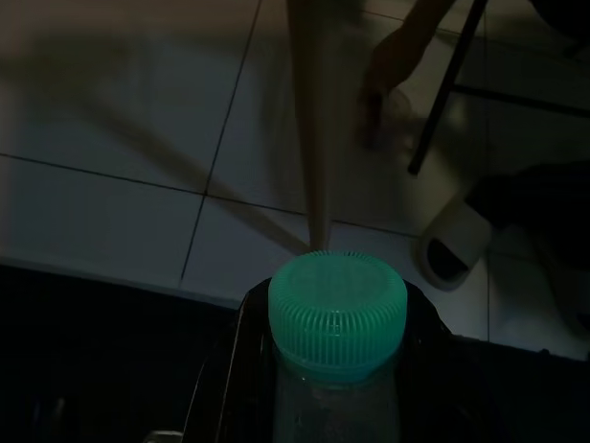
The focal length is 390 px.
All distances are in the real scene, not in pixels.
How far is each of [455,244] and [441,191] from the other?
12.3 centimetres

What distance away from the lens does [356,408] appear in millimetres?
71

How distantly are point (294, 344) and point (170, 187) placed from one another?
61.9 cm

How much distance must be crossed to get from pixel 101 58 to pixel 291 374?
2.882 ft

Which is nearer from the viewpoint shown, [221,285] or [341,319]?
[341,319]

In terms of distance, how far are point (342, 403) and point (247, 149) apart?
64.3cm

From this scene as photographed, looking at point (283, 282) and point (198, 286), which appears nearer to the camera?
point (283, 282)

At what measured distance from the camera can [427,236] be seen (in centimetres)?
64.3

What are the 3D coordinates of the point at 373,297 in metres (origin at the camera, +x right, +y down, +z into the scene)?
(0.014, 0.014, 0.069)

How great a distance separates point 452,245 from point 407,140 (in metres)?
0.23

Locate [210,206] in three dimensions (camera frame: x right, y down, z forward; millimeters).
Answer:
(-139, -25, 639)

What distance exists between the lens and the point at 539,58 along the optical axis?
85.5 cm

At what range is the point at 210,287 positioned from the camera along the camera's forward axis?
23.05 inches

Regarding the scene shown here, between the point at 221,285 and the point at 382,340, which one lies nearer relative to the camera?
the point at 382,340

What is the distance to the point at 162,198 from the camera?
2.089 ft

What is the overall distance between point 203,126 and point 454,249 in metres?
0.48

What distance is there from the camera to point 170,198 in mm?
638

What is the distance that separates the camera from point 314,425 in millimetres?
71

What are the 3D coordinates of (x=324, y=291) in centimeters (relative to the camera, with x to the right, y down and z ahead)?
(0.5, 1.3, 7.2)

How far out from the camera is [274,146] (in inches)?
27.49

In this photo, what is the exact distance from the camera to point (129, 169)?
0.65m

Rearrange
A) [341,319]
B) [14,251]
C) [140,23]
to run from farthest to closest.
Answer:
[140,23] > [14,251] > [341,319]

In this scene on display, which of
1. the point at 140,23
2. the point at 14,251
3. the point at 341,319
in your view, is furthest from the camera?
the point at 140,23
